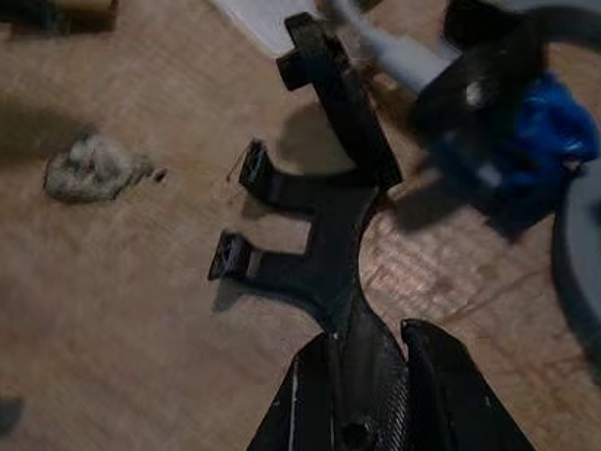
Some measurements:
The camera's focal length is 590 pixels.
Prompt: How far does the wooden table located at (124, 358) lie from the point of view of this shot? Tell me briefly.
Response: Looks like 14.1 centimetres.

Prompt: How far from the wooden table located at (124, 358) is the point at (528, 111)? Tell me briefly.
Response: That's roughly 11.0 centimetres.

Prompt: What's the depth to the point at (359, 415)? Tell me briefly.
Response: The depth is 10.4 centimetres.

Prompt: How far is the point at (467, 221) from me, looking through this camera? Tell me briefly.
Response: 14.8 centimetres from the camera.

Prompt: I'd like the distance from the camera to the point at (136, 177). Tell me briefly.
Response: It's roughly 16.2 centimetres from the lens.

